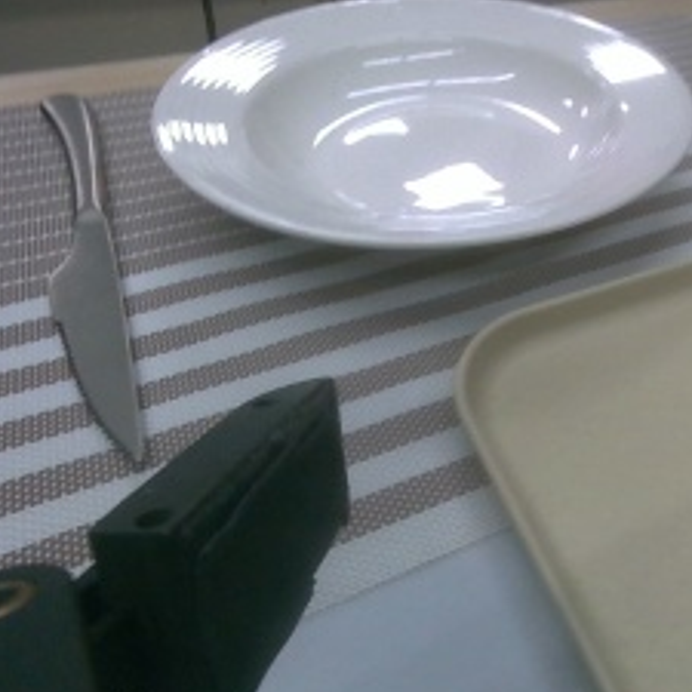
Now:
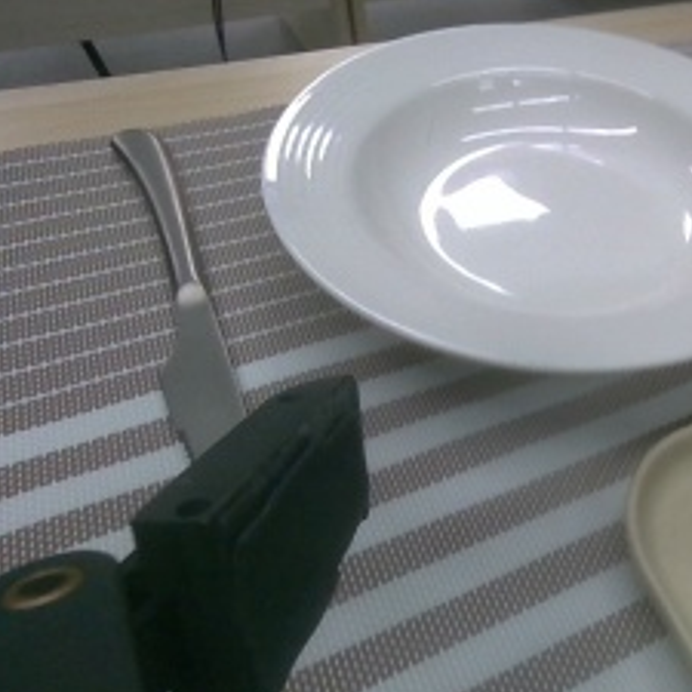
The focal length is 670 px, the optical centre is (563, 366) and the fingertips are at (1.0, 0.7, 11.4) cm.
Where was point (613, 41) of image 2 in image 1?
[497, 4]
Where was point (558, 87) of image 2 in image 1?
[442, 44]
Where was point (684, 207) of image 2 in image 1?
[559, 133]
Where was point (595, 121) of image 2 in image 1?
[476, 71]
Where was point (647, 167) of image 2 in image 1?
[525, 105]
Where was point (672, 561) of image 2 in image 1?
[504, 428]
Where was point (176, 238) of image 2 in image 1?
[85, 175]
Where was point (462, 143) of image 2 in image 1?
[355, 96]
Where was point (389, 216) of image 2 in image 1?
[278, 151]
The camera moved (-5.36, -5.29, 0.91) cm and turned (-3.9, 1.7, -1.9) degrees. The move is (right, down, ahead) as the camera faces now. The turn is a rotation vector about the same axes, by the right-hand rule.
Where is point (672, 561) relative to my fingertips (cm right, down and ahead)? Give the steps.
In image 1: (504, 428)
Lens distortion: small
With the camera's turn undone = (504, 428) rotated by (3.9, -1.7, 1.9) degrees = (483, 380)
Disparity in x = 483 − 672 = -189 px
Pixels from centre = 483 − 563 = -80 px
Depth = (focal length × move right − pixels from centre × move ahead) ÷ disparity = (670 × (-5.36) − (-80) × 0.91) ÷ (-189) = (-3591.2 − (-72.8)) ÷ (-189) = -3518.4 ÷ (-189) = 18.6 cm
Right of the camera = (x − centre x) × depth ÷ focal length = (672 − 563) × 18.6 ÷ 670 = 3.0 cm
Down from the camera = (y − centre y) × depth ÷ focal length = (561 − 366) × 18.6 ÷ 670 = 5.4 cm
From the fingertips = (right, down, depth) − fingertips = (3.0, 5.4, 18.6) − (1.0, 0.7, 11.4) = (2.0, 4.7, 7.2) cm
Between the fingers? no
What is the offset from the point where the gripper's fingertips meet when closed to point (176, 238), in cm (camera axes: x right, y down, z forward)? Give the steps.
In image 1: (85, 175)
Lens distortion: small
With the camera's turn undone = (85, 175) rotated by (3.9, -1.7, 1.9) degrees = (50, 103)
Disparity in y = 103 − 238 = -135 px
Pixels from centre = 103 − 366 = -263 px
Depth = (focal length × move down − pixels from centre × move ahead) ÷ disparity = (670 × (-5.29) − (-263) × 0.91) ÷ (-135) = (-3544.3 − (-239.33)) ÷ (-135) = -3304.97 ÷ (-135) = 24.5 cm
Right of the camera = (x − centre x) × depth ÷ focal length = (176 − 563) × 24.5 ÷ 670 = -14.2 cm
Down from the camera = (y − centre y) × depth ÷ focal length = (238 − 366) × 24.5 ÷ 670 = -4.7 cm
From the fingertips = (right, down, depth) − fingertips = (-14.2, -4.7, 24.5) − (1.0, 0.7, 11.4) = (-15.2, -5.4, 13.1) cm
Between the fingers? no
